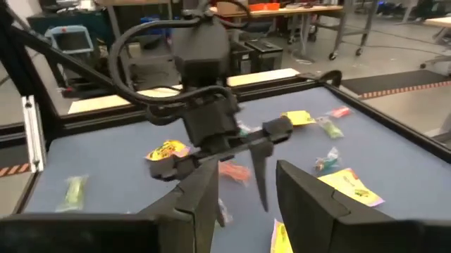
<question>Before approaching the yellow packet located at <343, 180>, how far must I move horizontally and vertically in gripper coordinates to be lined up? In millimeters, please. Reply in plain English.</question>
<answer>To line the gripper up with the yellow packet located at <343, 180> in its own frame, it should move 184 millimeters to the right and 162 millimeters down.</answer>
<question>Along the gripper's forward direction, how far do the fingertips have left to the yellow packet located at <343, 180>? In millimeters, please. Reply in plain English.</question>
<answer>Along the gripper's pointing direction, the yellow packet located at <343, 180> lies ahead of the fingertips by 233 millimeters.</answer>
